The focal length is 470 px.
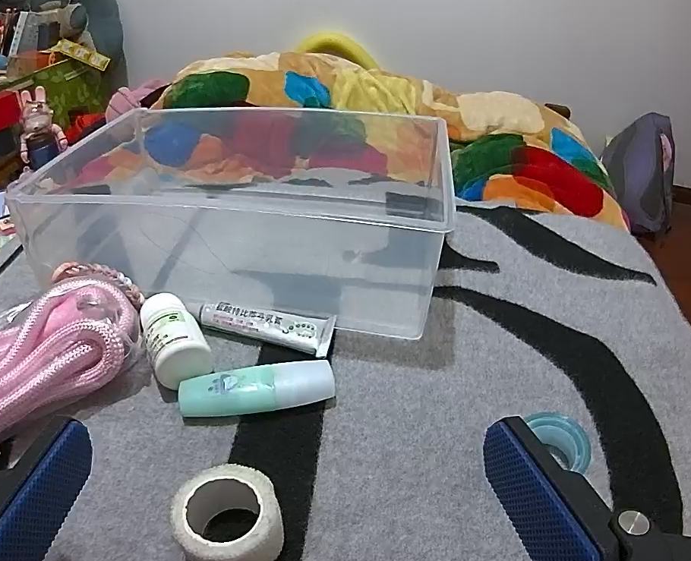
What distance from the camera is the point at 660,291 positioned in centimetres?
27.7

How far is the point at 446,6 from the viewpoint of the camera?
58.10 inches

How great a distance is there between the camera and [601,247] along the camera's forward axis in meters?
0.323

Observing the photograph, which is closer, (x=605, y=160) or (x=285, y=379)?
(x=285, y=379)

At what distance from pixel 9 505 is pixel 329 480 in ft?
0.439

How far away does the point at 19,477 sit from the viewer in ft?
0.228

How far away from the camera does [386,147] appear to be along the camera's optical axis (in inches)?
13.42

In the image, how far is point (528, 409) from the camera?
20.6 centimetres

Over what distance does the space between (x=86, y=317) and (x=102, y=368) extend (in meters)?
0.030

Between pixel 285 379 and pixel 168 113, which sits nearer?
pixel 285 379

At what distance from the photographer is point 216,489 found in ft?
0.480

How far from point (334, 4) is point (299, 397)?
1.696 metres

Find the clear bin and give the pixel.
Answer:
(234, 213)

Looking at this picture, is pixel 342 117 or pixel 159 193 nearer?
pixel 342 117

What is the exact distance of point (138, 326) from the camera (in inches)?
8.67

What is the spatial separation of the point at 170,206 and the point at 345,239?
8.7 centimetres

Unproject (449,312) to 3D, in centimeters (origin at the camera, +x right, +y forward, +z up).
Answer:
(6.0, 26.3, -1.8)

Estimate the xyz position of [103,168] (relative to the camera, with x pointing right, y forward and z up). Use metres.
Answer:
(-0.182, 0.317, 0.088)
